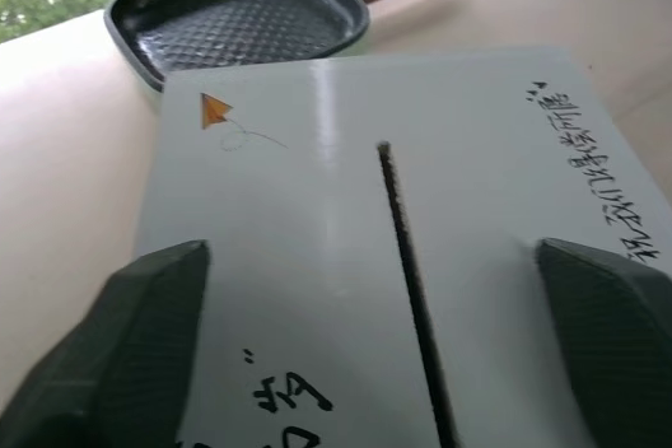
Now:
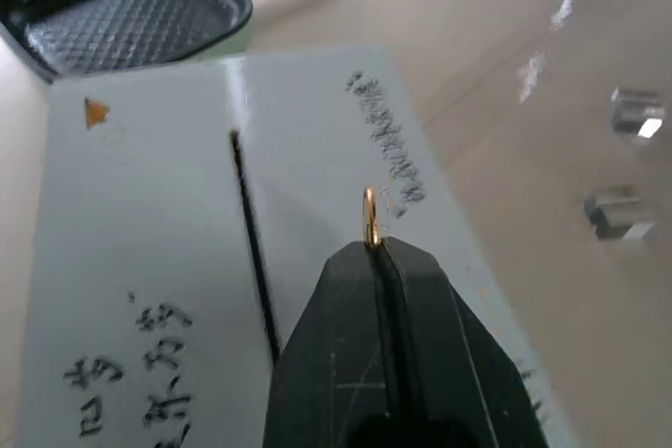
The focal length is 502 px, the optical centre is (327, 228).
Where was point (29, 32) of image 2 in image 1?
[140, 38]
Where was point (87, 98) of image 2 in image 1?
[203, 93]
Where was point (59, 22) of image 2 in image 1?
[169, 29]
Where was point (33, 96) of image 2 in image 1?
[137, 101]
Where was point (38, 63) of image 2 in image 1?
[146, 67]
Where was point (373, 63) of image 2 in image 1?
[558, 73]
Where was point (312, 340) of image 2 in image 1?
on the gripper
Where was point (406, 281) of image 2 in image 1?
on the gripper
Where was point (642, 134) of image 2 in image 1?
out of view
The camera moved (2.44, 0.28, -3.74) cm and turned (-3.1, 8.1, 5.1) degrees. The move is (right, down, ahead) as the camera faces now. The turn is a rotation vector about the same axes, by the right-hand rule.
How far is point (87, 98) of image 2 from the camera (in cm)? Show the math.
In image 1: (203, 93)
Lens distortion: small
Corrected for the turn = (203, 93) rotated by (3.1, -8.1, -5.1) degrees = (108, 72)
Disparity in y = 72 - 98 = -26 px
Pixels from centre = 72 - 228 = -156 px
Depth = (focal length * move down - pixels from centre * move ahead) / disparity = (502 * 0.28 - (-156) * (-3.74)) / (-26) = (140.56 - 583.44) / (-26) = -442.88 / (-26) = 17.0 cm
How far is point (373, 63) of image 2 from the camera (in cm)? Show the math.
In image 1: (558, 73)
Lens distortion: small
Corrected for the turn = (558, 73) rotated by (3.1, -8.1, -5.1) degrees = (465, 35)
Disparity in x = 465 - 373 = 92 px
Pixels from centre = 465 - 327 = 138 px
Depth = (focal length * move right - pixels from centre * move ahead) / disparity = (502 * 2.44 - 138 * (-3.74)) / 92 = (1224.88 - (-516.12)) / 92 = 1741 / 92 = 18.9 cm
